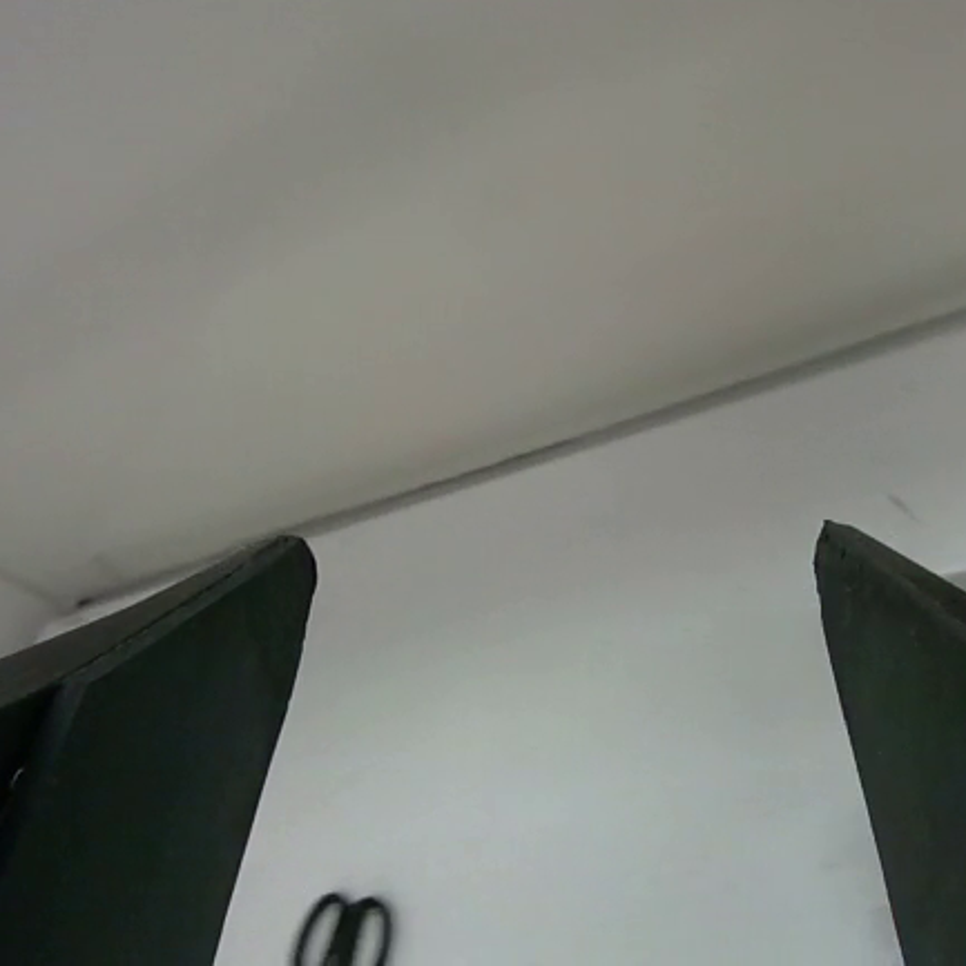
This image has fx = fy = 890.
How much left-right adjustment before the fingers are lined up with the scissors near (349, 915)? Roughly is fine. Tell me briefly. -> About 13 cm to the left, I think.
Is the scissors near (349, 915) still farther away than 1 cm along the line the tool tip is pointing? -> yes
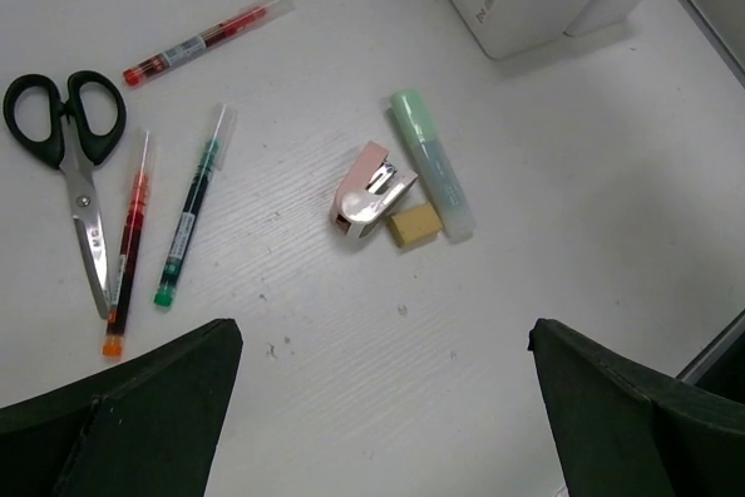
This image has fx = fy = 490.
How much left-right adjustment before the fingers are lined up with the white organizer box near (517, 10)? Roughly is fine. Tell me briefly. -> About 9 cm to the right, I think.
Is the white organizer box near (517, 10) still farther away than 20 cm along the line the tool tip is pointing? -> yes
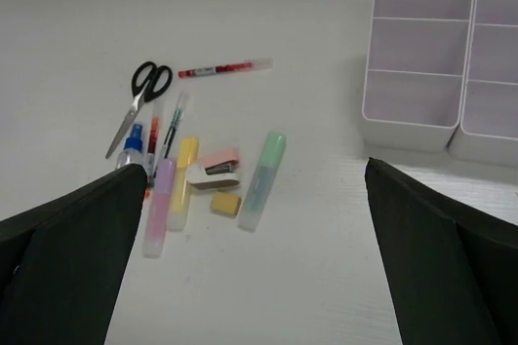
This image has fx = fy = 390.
How much left-right adjustment before the fingers are lined up with the container near (423, 5)? Roughly is fine. Tell me briefly. -> About 18 cm to the right, I think.
Is the blue cap near (135, 139) still farther away than 10 cm along the line the tool tip is pointing? -> yes
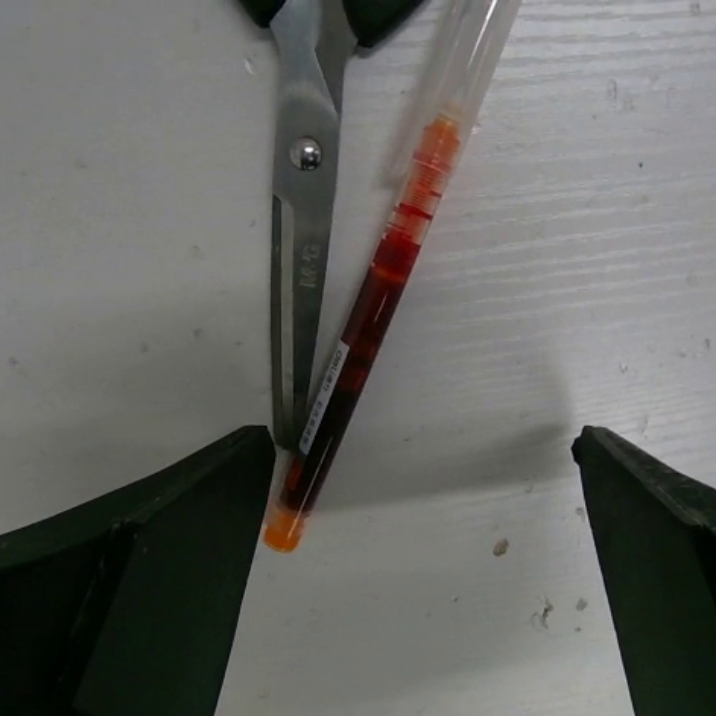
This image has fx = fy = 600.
How much left-right adjustment before the fingers are lined up with the scissors near (316, 31)? Roughly is fine. Tell me briefly. -> About 2 cm to the left, I think.
Is the scissors near (316, 31) still farther away than 3 cm along the line the tool tip is pointing? -> yes
